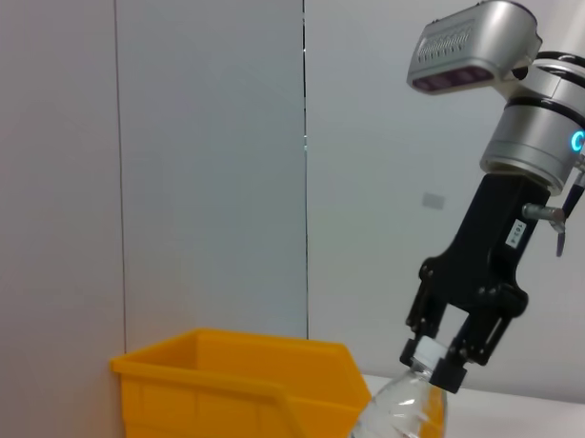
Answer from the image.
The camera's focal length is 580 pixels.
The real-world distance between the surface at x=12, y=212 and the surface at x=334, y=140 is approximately 56.2 cm.
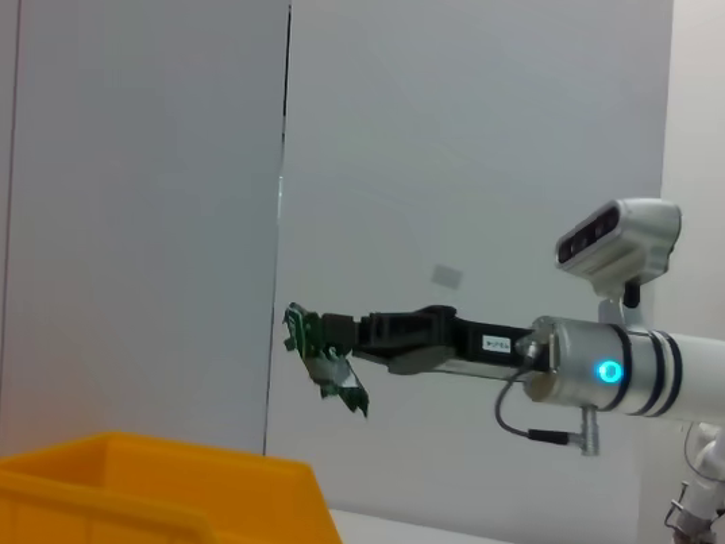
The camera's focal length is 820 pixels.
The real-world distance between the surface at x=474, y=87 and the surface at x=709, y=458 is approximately 139.8 cm.
